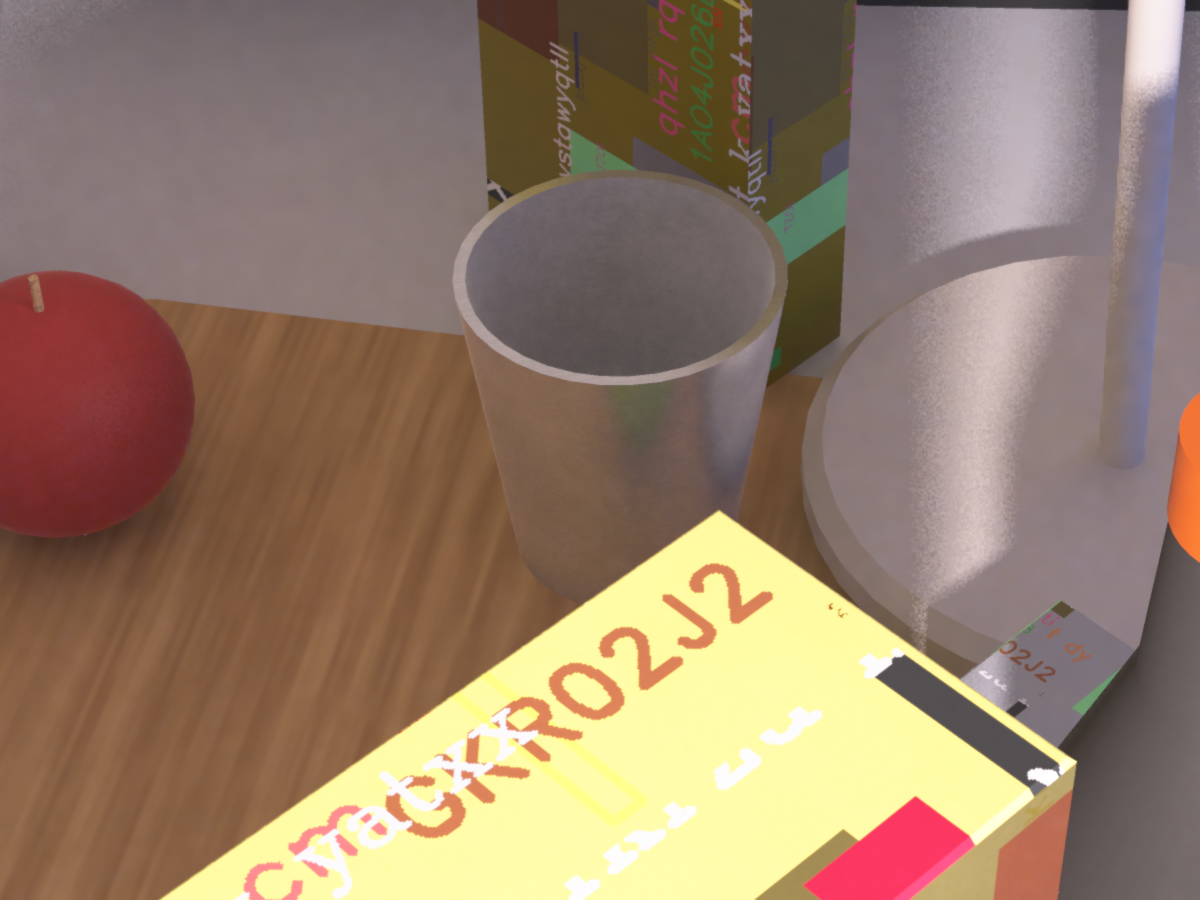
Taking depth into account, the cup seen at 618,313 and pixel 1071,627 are 15.6 cm apart.
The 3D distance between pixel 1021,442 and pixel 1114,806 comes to 27.8 cm.
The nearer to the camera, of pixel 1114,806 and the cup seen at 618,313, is pixel 1114,806.
